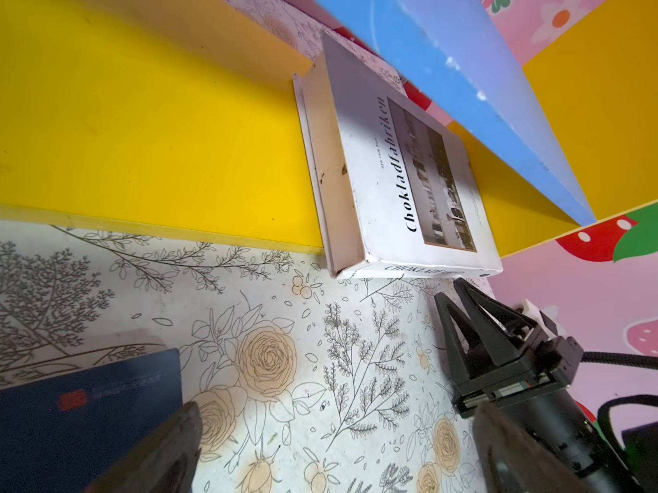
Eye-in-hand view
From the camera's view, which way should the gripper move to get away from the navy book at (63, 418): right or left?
right
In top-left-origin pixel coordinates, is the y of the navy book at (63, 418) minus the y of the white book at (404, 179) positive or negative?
positive
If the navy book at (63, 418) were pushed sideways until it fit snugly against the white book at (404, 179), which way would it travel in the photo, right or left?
right
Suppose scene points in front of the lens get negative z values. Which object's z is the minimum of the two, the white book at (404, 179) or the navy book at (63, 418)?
the white book
